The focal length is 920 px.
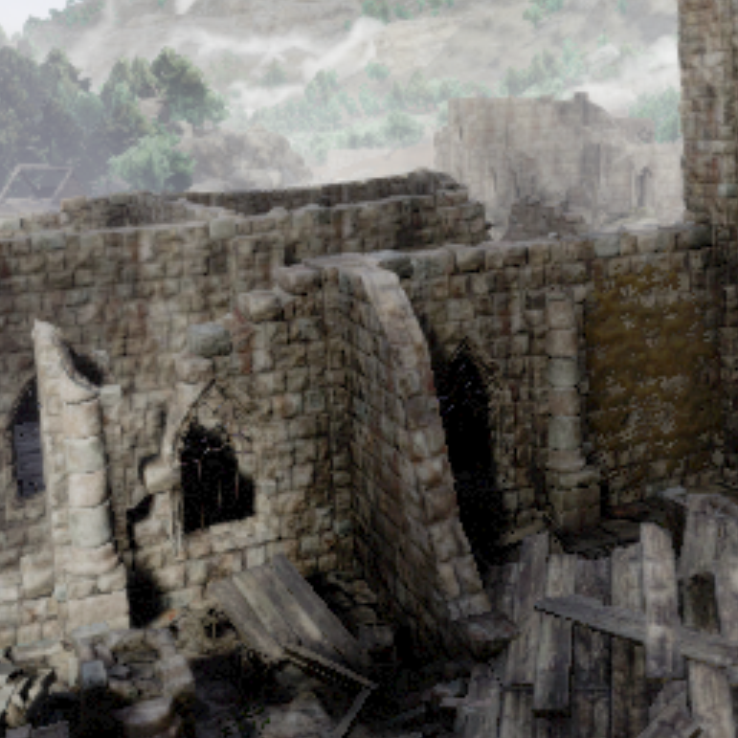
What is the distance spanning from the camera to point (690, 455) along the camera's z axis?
22762 millimetres

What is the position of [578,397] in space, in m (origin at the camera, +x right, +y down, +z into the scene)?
(4.34, 0.44, 20.36)

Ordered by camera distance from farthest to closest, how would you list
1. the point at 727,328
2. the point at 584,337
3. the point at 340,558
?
the point at 727,328 > the point at 584,337 > the point at 340,558

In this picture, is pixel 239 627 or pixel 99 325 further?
pixel 99 325

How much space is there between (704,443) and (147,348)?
1308 cm

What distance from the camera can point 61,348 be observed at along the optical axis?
620 inches

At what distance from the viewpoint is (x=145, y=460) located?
17.6 m

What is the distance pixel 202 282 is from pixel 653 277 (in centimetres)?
1015

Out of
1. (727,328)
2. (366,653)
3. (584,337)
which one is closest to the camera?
(366,653)

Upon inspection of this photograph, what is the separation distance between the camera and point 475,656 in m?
14.9

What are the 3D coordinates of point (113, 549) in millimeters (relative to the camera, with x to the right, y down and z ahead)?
(-4567, 3067, 16738)

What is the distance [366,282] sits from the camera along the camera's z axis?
1662 centimetres

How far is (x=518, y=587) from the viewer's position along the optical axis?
16005 millimetres

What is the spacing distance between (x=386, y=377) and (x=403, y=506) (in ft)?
7.17

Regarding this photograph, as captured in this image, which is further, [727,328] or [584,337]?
[727,328]

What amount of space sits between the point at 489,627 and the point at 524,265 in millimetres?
7650

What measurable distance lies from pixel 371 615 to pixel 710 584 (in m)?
5.83

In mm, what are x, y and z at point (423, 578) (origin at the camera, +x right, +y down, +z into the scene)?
(813, 3287, 16200)

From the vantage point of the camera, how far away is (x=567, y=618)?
15.0 m

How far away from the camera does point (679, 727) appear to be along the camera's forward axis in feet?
42.1

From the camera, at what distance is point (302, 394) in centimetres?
1816

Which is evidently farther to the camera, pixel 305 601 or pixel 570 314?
pixel 570 314

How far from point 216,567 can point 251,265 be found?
21.7ft
